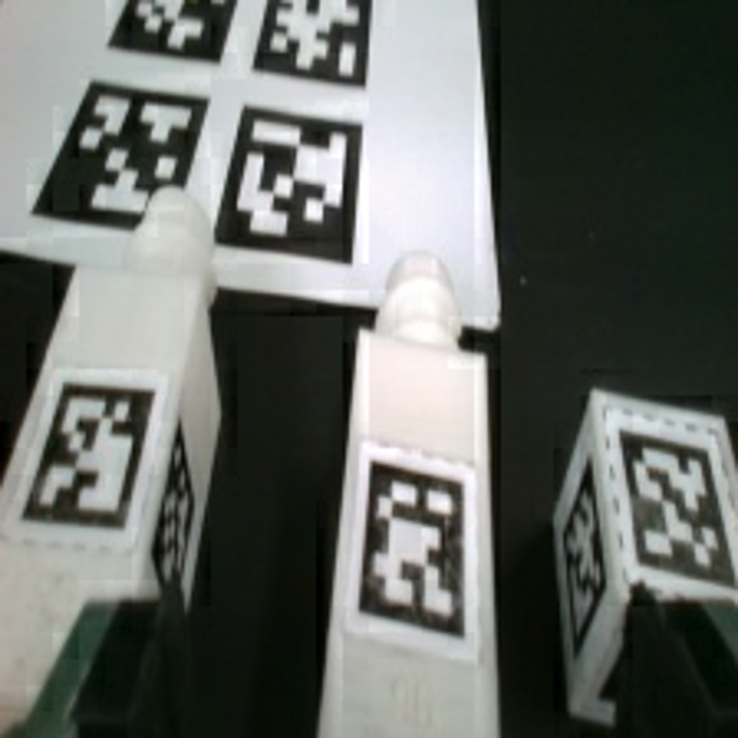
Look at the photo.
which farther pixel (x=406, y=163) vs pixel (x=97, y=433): Pixel (x=406, y=163).
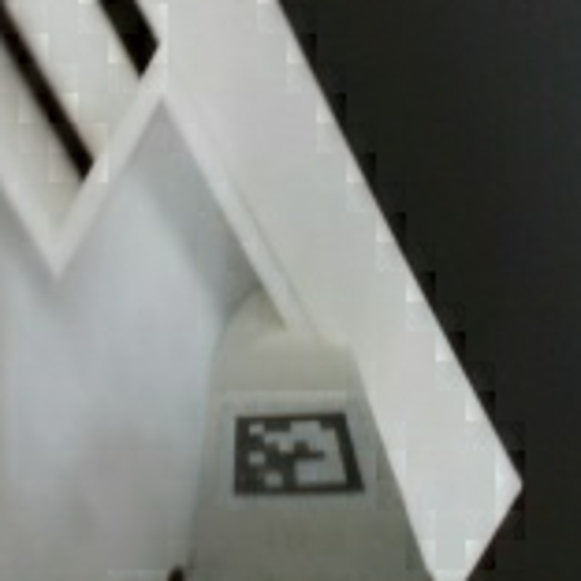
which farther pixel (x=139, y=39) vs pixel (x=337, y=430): Pixel (x=139, y=39).
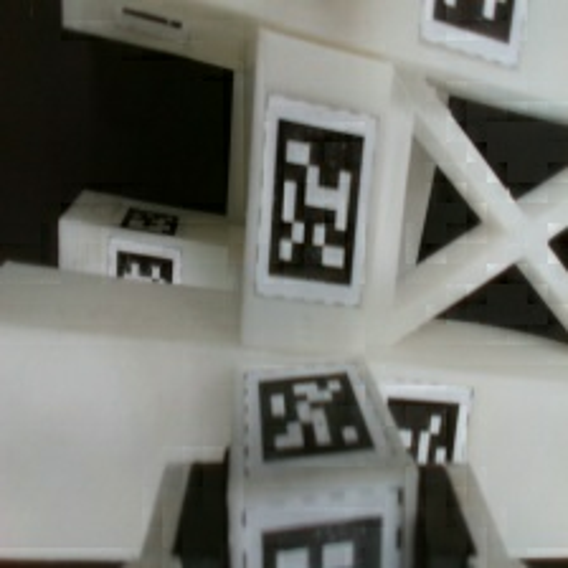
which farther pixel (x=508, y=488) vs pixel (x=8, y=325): Pixel (x=508, y=488).
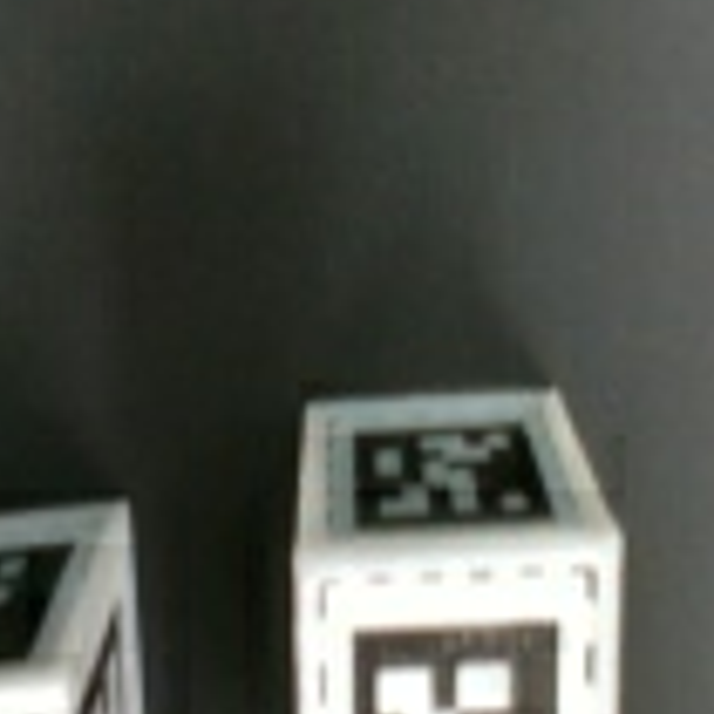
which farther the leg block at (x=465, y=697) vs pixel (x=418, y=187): Pixel (x=418, y=187).
